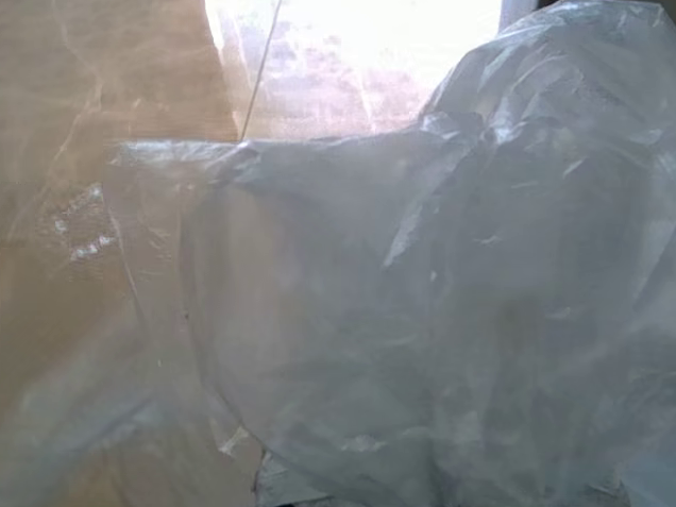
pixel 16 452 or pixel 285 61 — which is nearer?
pixel 16 452

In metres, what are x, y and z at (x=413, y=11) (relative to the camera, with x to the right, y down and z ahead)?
(0.158, -0.508, 1.421)

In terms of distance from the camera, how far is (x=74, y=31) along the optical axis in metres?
1.434

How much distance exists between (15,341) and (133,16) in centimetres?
82.3

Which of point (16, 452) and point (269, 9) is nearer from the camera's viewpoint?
point (16, 452)

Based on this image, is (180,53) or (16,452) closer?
(16,452)

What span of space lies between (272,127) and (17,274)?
1.570ft

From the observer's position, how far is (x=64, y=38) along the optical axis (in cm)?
141.7

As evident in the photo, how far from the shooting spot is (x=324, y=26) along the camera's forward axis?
1.400 meters

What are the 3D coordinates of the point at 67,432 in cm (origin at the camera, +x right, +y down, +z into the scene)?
(-32.2, 21.1, 82.7)

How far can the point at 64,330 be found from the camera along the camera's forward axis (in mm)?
939

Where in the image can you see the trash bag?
[491, 287]

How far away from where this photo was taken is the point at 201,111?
4.057 feet

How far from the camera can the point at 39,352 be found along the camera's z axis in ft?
3.017

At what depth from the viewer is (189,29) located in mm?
1418

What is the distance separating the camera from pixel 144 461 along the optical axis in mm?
798

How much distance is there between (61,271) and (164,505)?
405 mm

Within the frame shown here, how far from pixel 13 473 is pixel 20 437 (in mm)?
43
